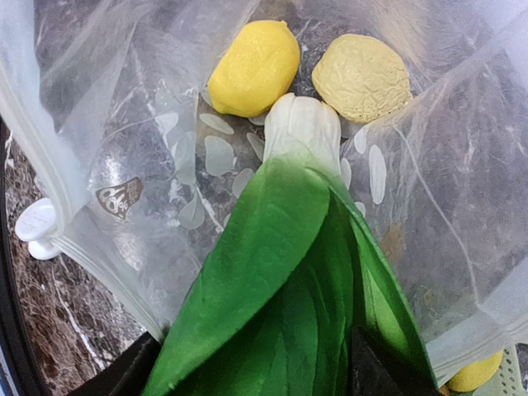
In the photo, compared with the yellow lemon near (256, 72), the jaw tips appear lower.
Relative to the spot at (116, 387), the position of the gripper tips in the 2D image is higher.
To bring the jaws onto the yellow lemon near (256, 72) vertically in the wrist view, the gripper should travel 3.4 inches up.
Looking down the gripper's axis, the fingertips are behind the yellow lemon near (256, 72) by 5.8 inches.
